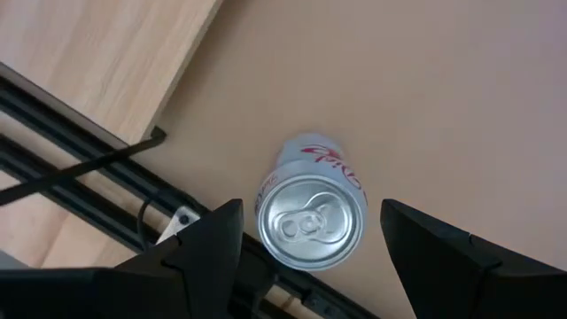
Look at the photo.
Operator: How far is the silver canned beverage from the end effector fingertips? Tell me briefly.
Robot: Distance from the fingertips to the silver canned beverage: 4mm.
